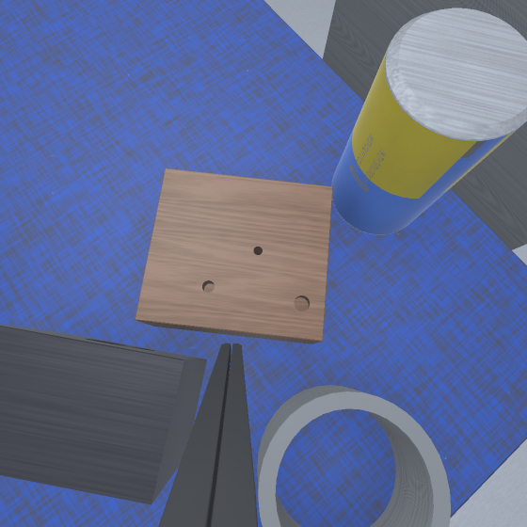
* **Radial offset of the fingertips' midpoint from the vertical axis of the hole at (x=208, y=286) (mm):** 40 mm
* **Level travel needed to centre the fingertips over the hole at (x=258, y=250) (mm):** 59 mm
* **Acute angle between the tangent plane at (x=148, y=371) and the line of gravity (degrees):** 90°
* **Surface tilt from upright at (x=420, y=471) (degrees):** 0°
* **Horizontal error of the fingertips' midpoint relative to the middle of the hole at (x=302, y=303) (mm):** 45 mm
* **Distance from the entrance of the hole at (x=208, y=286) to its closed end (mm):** 8 mm
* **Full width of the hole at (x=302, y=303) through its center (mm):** 9 mm
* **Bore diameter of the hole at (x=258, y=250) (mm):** 5 mm
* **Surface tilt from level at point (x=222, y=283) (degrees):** 0°
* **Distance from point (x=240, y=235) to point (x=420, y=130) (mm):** 109 mm
